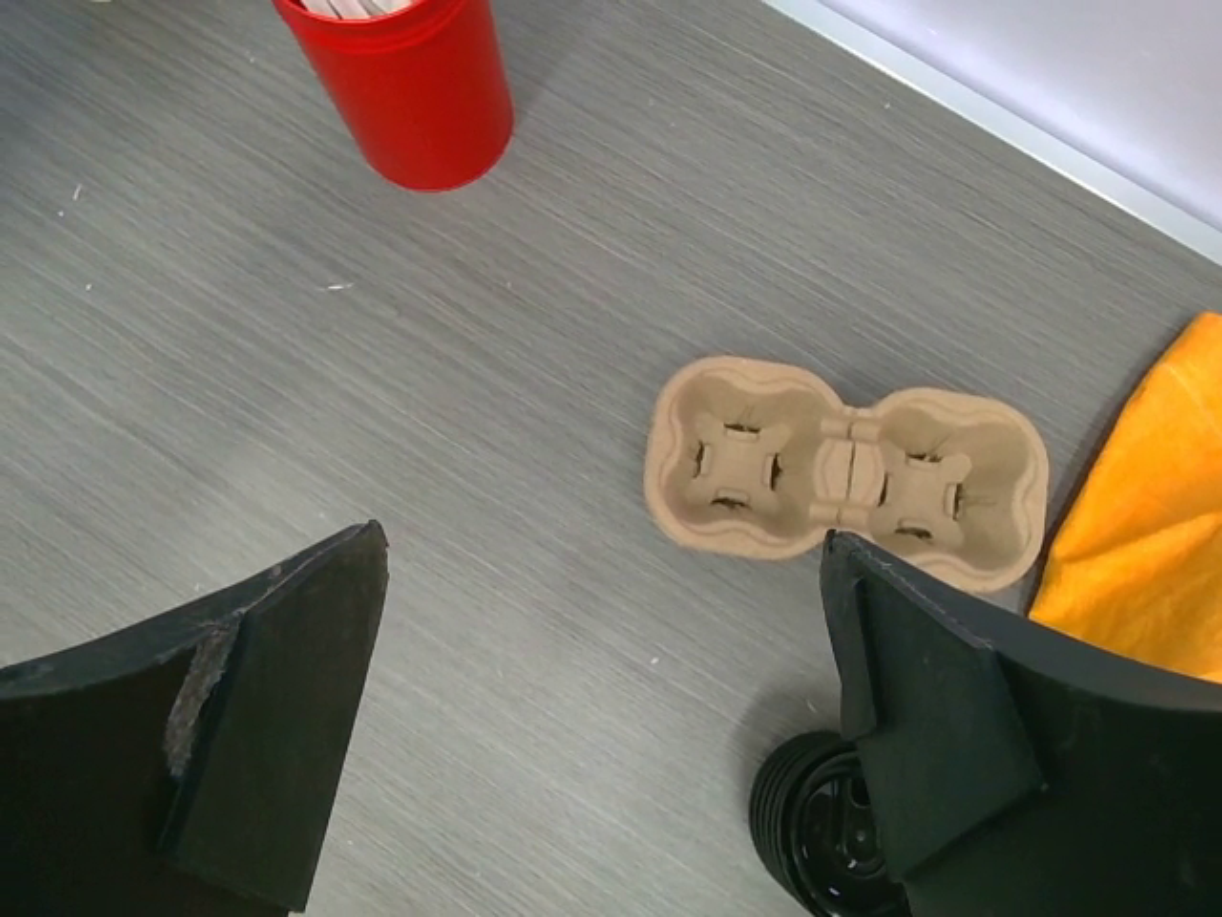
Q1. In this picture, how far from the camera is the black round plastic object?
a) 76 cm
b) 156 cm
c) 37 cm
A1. c)

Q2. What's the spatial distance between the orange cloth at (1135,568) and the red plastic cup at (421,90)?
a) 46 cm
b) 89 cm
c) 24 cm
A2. a)

